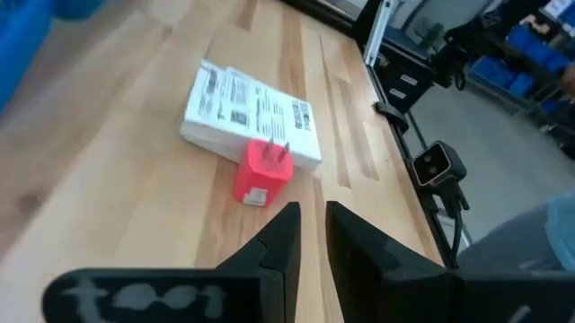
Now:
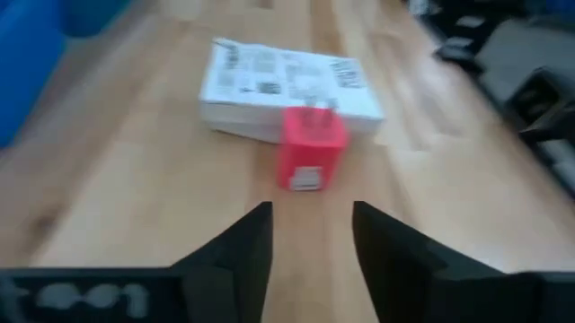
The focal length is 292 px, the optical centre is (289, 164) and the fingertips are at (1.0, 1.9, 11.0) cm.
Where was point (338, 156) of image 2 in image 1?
[283, 185]
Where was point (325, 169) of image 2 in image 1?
[271, 192]
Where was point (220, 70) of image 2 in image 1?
[201, 93]
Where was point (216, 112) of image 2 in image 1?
[192, 129]
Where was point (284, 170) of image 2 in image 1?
[241, 188]
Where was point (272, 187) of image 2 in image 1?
[228, 198]
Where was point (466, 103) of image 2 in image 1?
[387, 152]
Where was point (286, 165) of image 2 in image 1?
[244, 184]
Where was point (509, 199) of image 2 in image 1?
[399, 234]
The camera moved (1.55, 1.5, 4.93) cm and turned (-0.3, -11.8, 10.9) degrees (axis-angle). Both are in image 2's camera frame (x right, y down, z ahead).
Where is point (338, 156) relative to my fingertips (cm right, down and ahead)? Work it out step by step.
Match in image 1: (283, 185)
Lens distortion: small
Corrected for the turn = (283, 185) rotated by (0.3, 11.8, -10.9) degrees = (347, 179)
Shift in y = 179 - 156 = 23 px
Pixels from centre = 179 - 164 = 15 px
Depth = (focal length × move down - pixels from centre × move ahead) / shift = (292 × 1.5 - 15 × 4.93) / 23 = (438 - 73.95) / 23 = 364.05 / 23 = 15.8 cm
Right of the camera = (x - centre x) × depth / focal length = (338 - 289) × 15.8 / 292 = 2.7 cm
Down from the camera = (y - centre y) × depth / focal length = (156 - 164) × 15.8 / 292 = -0.4 cm
From the fingertips = (right, down, depth) - fingertips = (2.7, -0.4, 15.8) - (1.0, 1.9, 11.0) = (1.7, -2.3, 4.8) cm
Would the fingertips close on that exact spot? no
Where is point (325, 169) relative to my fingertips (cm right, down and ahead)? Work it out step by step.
Match in image 1: (271, 192)
Lens distortion: small
Corrected for the turn = (271, 192) rotated by (0.3, 11.8, -10.9) degrees = (337, 188)
Shift in y = 188 - 169 = 19 px
Pixels from centre = 188 - 164 = 24 px
Depth = (focal length × move down - pixels from centre × move ahead) / shift = (292 × 1.5 - 24 × 4.93) / 19 = (438 - 118.32) / 19 = 319.68 / 19 = 16.8 cm
Right of the camera = (x - centre x) × depth / focal length = (325 - 289) × 16.8 / 292 = 2.1 cm
Down from the camera = (y - centre y) × depth / focal length = (169 - 164) × 16.8 / 292 = 0.3 cm
From the fingertips = (right, down, depth) - fingertips = (2.1, 0.3, 16.8) - (1.0, 1.9, 11.0) = (1.1, -1.6, 5.8) cm
Would the fingertips close on that exact spot? no
